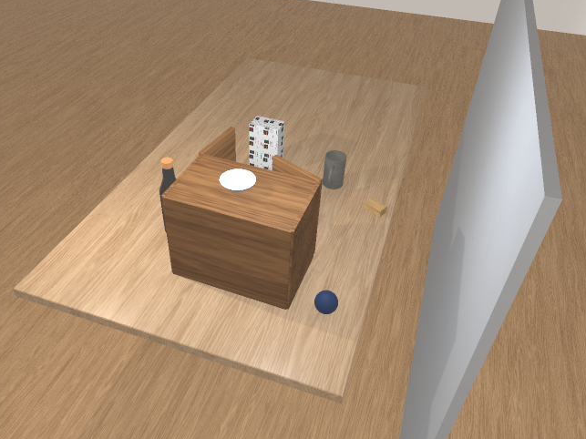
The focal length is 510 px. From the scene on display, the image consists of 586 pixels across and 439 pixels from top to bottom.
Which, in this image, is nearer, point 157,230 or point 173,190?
point 173,190

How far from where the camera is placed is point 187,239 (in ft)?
3.936

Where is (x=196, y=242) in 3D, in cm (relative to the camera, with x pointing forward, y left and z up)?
(119.6, 22.9, -5.5)

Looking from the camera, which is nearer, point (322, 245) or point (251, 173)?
point (251, 173)

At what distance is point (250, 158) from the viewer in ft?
5.469

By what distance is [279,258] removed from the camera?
1.131 meters

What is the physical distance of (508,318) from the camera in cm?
221.4

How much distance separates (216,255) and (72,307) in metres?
0.370

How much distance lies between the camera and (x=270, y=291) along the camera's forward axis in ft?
3.974

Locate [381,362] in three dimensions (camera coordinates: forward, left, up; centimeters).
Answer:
(200.5, -34.1, -55.6)

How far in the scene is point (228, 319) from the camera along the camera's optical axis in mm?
1200

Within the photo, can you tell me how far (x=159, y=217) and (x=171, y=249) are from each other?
25.9 centimetres

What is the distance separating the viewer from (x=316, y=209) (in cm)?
125.3

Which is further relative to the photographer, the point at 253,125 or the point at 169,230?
the point at 253,125

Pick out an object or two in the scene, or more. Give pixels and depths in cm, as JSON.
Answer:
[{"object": "mug", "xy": [334, 169], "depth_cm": 157.1}, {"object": "bowl", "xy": [237, 179], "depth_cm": 120.0}, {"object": "block", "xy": [375, 207], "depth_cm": 151.5}, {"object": "ball", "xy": [325, 301], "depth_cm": 119.2}]

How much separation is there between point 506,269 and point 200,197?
66.1 centimetres

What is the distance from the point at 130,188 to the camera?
5.145ft

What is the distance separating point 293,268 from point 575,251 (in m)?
1.959
